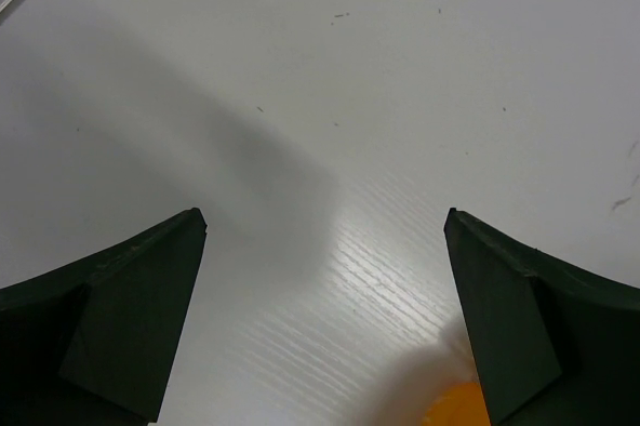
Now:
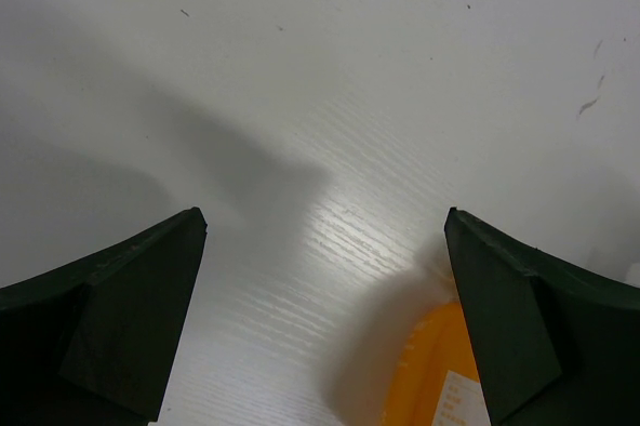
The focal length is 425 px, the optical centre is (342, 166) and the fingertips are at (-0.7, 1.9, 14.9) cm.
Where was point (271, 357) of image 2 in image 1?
[301, 410]
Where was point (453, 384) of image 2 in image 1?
out of view
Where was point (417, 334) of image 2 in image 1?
[435, 408]
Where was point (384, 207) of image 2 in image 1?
[413, 281]
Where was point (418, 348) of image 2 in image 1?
[435, 421]
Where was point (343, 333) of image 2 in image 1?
[367, 397]
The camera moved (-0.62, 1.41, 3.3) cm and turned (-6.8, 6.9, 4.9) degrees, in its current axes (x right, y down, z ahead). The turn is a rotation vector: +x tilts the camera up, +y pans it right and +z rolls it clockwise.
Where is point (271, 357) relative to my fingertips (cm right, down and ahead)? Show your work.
Match in image 1: (301, 410)
Lens distortion: small
Corrected for the turn = (301, 410) rotated by (6.8, -6.9, -4.9) degrees = (271, 355)
Disparity in y = 355 - 357 = -2 px, too small to triangulate
Estimated depth ≈ 20.5 cm
Right of the camera = (x - centre x) × depth / focal length = (271 - 342) × 20.5 / 425 = -3.4 cm
Down from the camera = (y - centre y) × depth / focal length = (357 - 166) × 20.5 / 425 = 9.2 cm
Offset = (right, down, depth) - fingertips = (-3.4, 9.2, 20.5) - (-0.7, 1.9, 14.9) = (-2.7, 7.3, 5.6) cm
Between the fingers? no
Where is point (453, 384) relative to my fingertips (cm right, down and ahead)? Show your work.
Match in image 1: out of view, so can't triangulate
Estimated depth ≈ 18.1 cm
Right of the camera = (x - centre x) × depth / focal length = (453 - 342) × 18.1 / 425 = 4.7 cm
Down from the camera = (y - centre y) × depth / focal length = (384 - 166) × 18.1 / 425 = 9.3 cm
Offset = (right, down, depth) - fingertips = (4.7, 9.3, 18.1) - (-0.7, 1.9, 14.9) = (5.4, 7.4, 3.2) cm
Between the fingers? no
